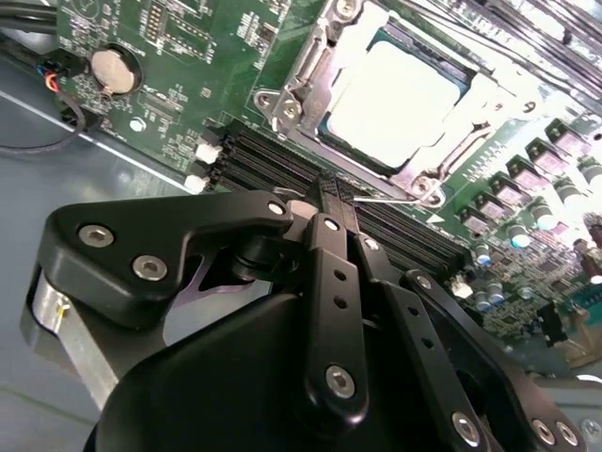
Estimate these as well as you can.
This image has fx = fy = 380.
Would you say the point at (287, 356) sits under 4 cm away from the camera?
no
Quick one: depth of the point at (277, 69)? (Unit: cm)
15.7 cm
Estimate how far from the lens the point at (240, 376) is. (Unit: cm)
6.4 cm
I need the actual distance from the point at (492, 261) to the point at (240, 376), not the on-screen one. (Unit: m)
0.176 m
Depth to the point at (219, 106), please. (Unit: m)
0.174 m
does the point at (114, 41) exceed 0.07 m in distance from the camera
yes
